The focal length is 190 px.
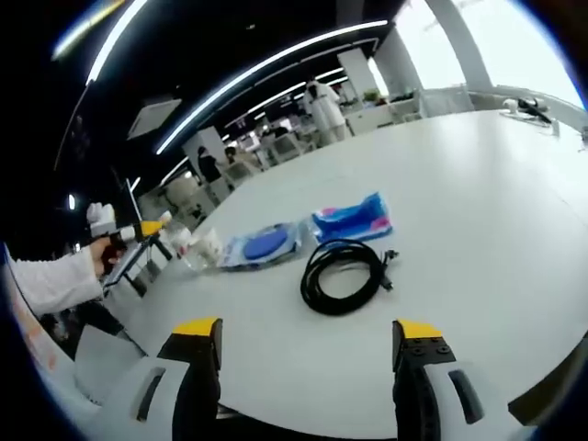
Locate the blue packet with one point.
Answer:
(261,245)

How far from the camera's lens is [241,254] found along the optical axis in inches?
16.03

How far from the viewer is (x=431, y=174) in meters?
0.35

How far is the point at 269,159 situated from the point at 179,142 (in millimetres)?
3010

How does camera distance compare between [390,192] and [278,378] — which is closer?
[278,378]

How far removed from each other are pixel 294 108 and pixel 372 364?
353.9cm

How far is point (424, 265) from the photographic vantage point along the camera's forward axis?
7.88 inches

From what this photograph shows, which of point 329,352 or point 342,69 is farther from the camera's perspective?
point 342,69

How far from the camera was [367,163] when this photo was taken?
55.2 centimetres

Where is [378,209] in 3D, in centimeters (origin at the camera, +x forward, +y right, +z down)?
(30.0, 12.4, -3.2)

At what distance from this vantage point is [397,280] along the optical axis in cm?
20.4

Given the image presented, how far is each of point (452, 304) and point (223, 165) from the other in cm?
336.3

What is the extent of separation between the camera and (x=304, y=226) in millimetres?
389

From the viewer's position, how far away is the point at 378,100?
8.889 ft

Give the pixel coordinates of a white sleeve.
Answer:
(46, 280)

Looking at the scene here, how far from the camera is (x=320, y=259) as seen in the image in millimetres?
280

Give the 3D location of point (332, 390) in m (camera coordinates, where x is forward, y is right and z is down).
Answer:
(0.132, 0.027, 0.149)

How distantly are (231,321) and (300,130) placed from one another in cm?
326.1

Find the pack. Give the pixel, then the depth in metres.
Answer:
[355,220], 0.315 metres

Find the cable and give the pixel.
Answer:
(347, 274)

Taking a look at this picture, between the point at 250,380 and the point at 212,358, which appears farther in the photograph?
the point at 250,380
